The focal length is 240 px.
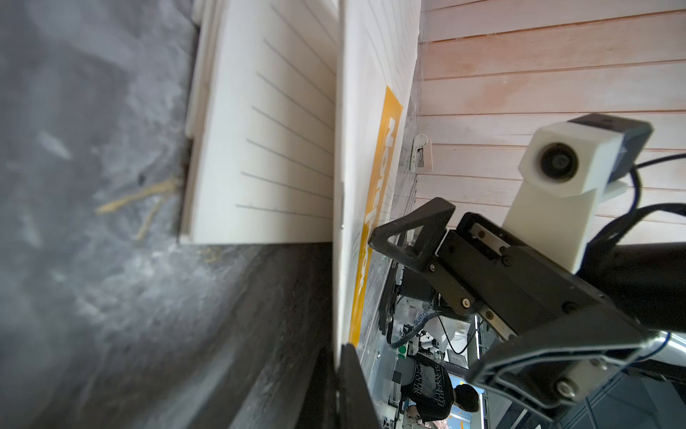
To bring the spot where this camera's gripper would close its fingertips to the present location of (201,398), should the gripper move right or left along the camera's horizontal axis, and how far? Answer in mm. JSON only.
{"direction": "left", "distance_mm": 38}

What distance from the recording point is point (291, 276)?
0.10 metres

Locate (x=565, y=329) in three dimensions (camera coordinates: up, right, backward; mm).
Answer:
(-51, 113, -118)

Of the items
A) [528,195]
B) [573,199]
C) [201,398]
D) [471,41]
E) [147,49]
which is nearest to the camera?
[147,49]

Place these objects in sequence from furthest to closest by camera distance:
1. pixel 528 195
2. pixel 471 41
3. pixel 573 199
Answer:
pixel 471 41 → pixel 528 195 → pixel 573 199

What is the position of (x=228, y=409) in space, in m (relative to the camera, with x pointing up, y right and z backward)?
(-0.057, -0.035, -0.077)

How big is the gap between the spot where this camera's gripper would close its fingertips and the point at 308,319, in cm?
3.3

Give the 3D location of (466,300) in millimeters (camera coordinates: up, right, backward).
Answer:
(-61, 104, -192)

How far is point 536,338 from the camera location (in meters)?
0.12

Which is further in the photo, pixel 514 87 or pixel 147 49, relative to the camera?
pixel 514 87

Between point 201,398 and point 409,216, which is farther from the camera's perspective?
point 409,216

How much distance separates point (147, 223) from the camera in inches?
1.89

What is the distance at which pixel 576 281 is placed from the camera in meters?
0.14

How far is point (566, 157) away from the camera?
0.13 m

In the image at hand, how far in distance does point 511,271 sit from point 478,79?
1.611 feet

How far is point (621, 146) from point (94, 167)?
7.95 inches

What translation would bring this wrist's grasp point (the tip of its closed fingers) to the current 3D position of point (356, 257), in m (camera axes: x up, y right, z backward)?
(0.030, 0.011, -0.042)

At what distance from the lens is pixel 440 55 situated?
19.95 inches

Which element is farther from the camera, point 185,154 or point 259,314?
point 259,314

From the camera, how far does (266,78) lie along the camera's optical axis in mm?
61

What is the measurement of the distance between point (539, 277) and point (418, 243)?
84 mm

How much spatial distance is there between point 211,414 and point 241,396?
0.043 feet

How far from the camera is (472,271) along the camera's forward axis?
19.4 centimetres

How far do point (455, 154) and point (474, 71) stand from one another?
0.17 metres

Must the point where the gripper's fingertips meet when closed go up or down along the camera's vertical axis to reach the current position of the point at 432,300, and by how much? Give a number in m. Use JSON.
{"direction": "down", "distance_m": 0.073}

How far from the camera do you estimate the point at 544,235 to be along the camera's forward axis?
15.7cm

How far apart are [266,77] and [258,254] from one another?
49 millimetres
